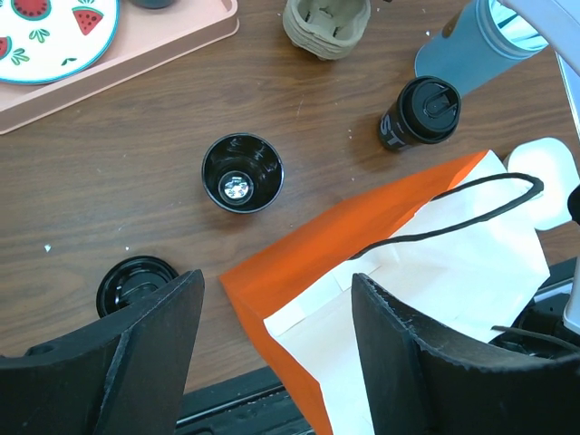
* **approach-axis distance from the jaw tips to the black lid seen at 138,275 (centimeters):** 14.6
* **the black lid seen at 138,275 L-R distance from jaws (centimeters):** left: 17.5
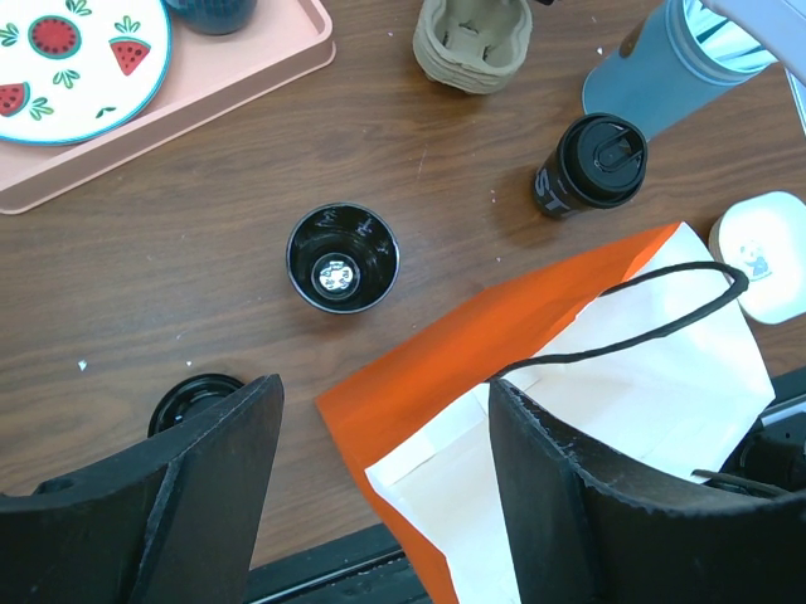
* **approach-axis distance from the jaw tips to the black lid seen at 606,150 (centimeters):** 31.7
* **the bag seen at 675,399 L-R distance from jaws (centimeters):** right: 14.8
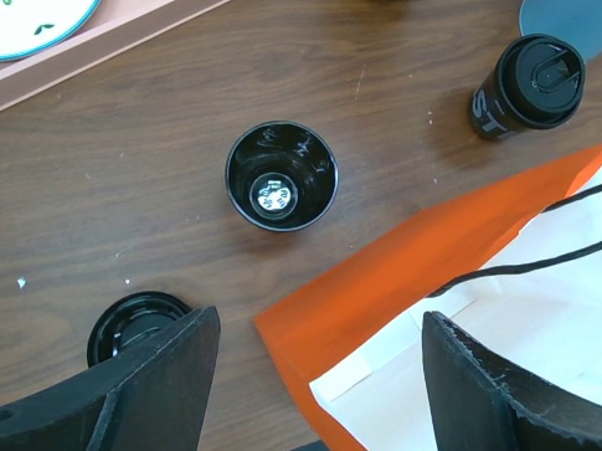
* **approach-axis distance from the jaw tips to the bag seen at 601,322 (centimeters):** 6.0
* **the bag L-R distance from jaws (centimeters):** right: 14.9
